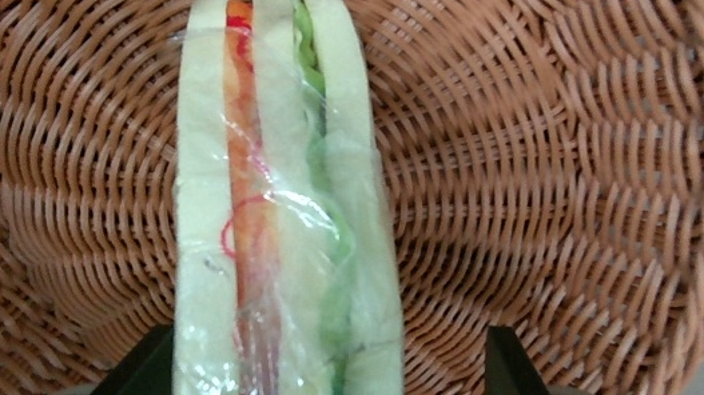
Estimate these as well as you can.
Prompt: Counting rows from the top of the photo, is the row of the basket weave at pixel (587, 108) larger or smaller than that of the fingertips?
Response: Smaller.

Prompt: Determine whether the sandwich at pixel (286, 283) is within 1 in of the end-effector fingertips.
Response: No.

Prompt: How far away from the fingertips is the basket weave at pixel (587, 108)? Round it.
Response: 4 in.

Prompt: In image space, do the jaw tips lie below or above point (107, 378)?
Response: Above.

